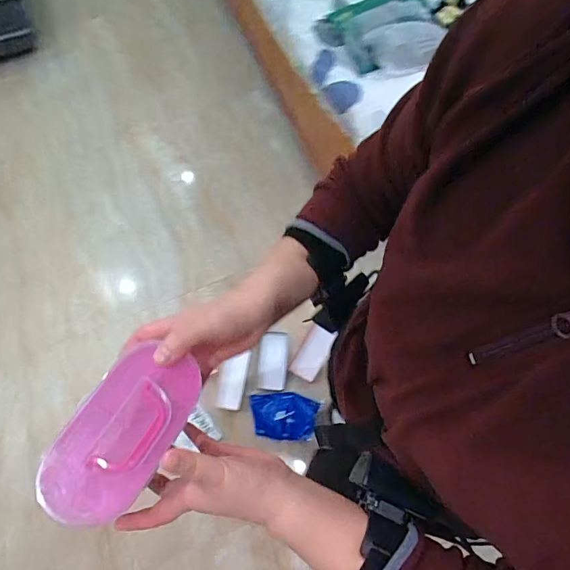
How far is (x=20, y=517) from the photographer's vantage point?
1281 millimetres

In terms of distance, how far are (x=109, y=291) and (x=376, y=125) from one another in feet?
3.597

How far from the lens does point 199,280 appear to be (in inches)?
62.41

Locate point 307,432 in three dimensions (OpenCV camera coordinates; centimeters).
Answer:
(7.2, 47.5, 126.6)

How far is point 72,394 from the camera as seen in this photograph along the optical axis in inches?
56.66

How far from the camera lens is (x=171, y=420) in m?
0.302

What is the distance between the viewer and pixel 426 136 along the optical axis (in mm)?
255

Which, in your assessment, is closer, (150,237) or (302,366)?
(302,366)

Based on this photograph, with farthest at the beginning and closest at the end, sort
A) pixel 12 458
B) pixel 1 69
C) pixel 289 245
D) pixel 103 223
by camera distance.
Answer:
pixel 1 69
pixel 103 223
pixel 12 458
pixel 289 245

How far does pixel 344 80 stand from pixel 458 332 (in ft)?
3.157

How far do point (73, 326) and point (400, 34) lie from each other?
1394mm

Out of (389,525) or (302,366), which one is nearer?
(389,525)

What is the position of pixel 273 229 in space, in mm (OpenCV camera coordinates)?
(-46, -206, 1555)

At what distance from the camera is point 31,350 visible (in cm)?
141.9

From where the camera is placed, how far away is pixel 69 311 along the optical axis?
1530 mm

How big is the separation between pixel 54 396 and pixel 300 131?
126.7 centimetres

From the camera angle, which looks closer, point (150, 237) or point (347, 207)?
point (347, 207)

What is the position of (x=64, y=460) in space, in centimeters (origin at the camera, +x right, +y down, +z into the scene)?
(-15.3, 12.1, 26.6)

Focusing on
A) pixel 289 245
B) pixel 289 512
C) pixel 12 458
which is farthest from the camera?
pixel 12 458

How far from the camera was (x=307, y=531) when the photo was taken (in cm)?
28.3

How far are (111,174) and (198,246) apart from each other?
52.8cm

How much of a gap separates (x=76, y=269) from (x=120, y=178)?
0.428m

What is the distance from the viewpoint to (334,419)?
1291 mm
